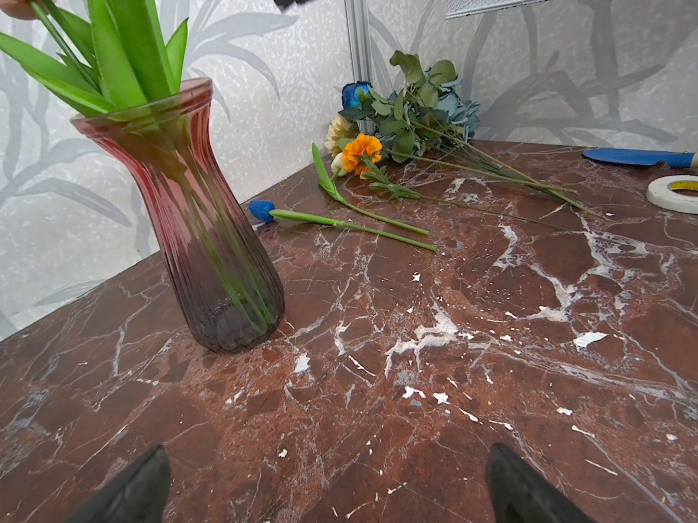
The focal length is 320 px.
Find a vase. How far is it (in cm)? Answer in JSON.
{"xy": [157, 136], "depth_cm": 21.8}
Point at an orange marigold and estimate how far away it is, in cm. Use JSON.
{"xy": [365, 144], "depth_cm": 57.5}
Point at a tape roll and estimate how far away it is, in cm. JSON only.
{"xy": [677, 182], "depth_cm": 38.7}
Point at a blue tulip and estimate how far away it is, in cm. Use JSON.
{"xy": [260, 206], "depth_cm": 53.0}
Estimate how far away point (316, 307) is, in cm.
36.2
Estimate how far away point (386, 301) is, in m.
0.347
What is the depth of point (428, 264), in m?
0.380
